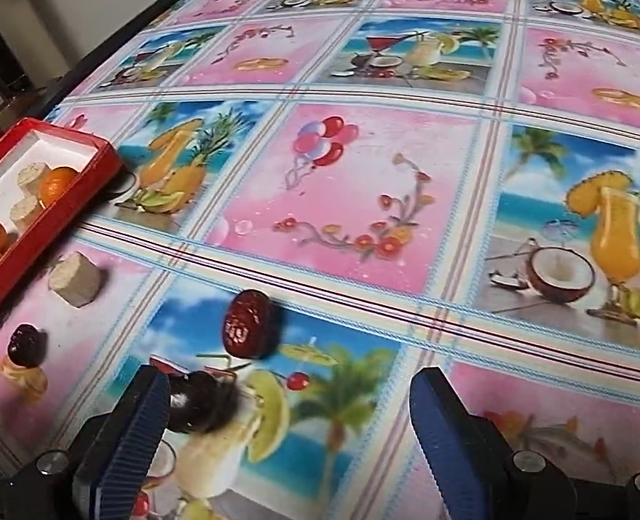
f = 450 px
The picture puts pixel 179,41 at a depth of 45 cm.
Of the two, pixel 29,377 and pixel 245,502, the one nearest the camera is pixel 245,502.
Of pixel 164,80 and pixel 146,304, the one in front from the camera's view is pixel 146,304.
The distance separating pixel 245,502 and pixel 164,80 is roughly 37 cm.
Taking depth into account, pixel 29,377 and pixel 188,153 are 19 cm apart.
